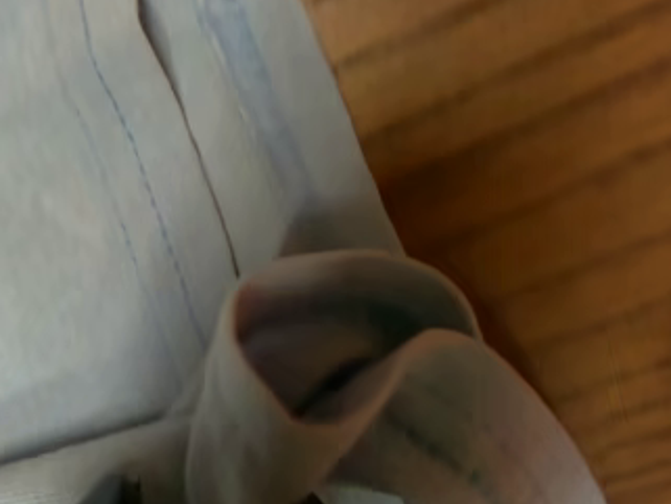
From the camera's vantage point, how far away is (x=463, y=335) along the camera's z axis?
0.106 meters

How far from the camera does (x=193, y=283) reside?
0.109 metres

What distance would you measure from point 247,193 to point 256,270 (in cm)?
1.3

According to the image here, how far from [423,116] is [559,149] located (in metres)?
0.020

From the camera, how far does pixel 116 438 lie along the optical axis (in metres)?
0.112

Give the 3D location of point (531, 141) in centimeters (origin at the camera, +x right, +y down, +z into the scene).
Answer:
(2.8, -1.6, 10.8)

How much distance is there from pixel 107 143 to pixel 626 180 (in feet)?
0.258

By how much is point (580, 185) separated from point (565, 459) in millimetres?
41

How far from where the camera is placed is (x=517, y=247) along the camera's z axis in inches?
4.34

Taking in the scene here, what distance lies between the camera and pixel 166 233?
10.8 centimetres

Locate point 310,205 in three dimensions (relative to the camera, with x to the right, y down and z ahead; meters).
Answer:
(-0.004, -0.007, 0.108)

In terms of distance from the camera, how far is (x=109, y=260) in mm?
108

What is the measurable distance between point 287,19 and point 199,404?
0.203 ft

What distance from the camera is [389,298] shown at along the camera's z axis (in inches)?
4.16

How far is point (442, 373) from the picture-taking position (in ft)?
0.346

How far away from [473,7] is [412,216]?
0.031m

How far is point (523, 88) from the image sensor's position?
0.107 m

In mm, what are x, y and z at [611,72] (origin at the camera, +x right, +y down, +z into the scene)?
(39, -26, 107)
